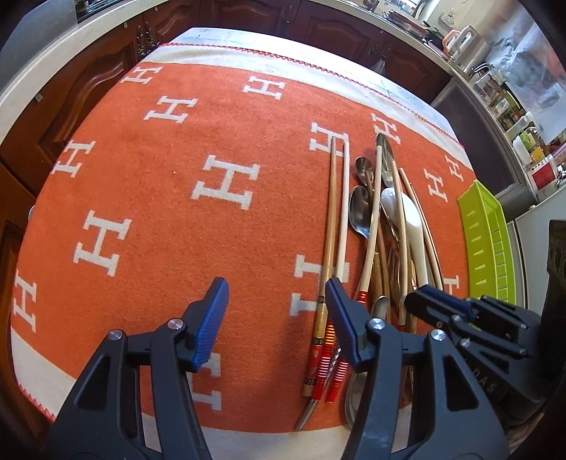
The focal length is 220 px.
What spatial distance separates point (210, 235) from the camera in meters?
0.152

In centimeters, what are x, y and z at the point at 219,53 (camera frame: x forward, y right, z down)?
(25.3, -8.9, -26.0)

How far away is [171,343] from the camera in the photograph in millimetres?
62

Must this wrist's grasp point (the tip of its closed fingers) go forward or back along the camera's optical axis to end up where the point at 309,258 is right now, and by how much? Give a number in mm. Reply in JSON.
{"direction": "forward", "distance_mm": 33}

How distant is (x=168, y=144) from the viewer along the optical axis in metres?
0.172

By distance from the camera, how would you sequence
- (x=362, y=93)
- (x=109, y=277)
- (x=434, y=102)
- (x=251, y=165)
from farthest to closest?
1. (x=434, y=102)
2. (x=362, y=93)
3. (x=251, y=165)
4. (x=109, y=277)

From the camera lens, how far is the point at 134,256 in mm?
131

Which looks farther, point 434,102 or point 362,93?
point 434,102

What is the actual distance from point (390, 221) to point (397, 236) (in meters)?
0.016

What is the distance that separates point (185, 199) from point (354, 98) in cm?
27.7

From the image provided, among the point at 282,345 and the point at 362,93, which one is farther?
the point at 362,93

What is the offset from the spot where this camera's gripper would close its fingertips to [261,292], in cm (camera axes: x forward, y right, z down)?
(1.5, -1.0, 1.4)

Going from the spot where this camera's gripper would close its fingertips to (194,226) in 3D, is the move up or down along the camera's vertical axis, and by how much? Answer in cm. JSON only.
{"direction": "up", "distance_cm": 3.2}

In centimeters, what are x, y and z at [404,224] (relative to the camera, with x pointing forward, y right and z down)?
(17.4, 11.6, 0.2)

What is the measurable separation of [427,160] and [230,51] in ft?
1.158

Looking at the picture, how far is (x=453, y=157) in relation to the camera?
0.309m

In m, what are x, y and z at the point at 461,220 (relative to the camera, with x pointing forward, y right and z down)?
(0.240, 0.277, -0.002)

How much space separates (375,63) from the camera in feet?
2.217

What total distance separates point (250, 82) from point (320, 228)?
203 mm

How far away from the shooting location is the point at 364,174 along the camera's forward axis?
0.202m

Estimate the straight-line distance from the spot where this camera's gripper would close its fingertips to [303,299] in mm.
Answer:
35

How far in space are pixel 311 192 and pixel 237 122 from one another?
102mm

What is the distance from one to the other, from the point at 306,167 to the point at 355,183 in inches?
2.07

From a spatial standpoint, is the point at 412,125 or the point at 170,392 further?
the point at 412,125

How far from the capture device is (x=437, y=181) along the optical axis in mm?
254

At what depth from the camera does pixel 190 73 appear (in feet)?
0.720

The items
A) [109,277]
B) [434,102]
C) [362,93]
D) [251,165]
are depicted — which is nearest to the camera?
[109,277]
